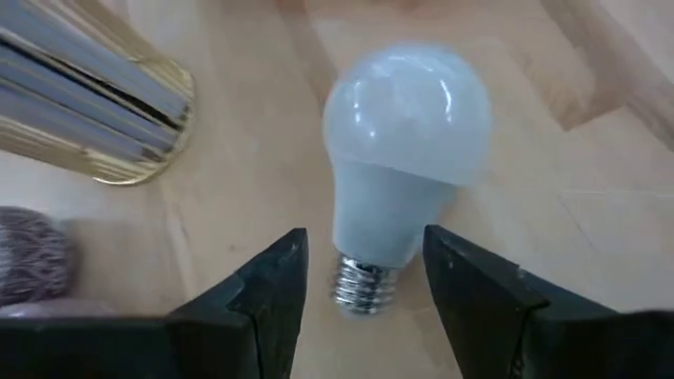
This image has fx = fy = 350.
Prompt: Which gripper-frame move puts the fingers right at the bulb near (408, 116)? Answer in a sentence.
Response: In gripper coordinates, the offset from the fingertips to the bulb is 14 millimetres right, 38 millimetres up and 23 millimetres forward.

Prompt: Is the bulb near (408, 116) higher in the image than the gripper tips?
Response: Yes.

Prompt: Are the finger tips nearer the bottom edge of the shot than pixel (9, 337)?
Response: No.

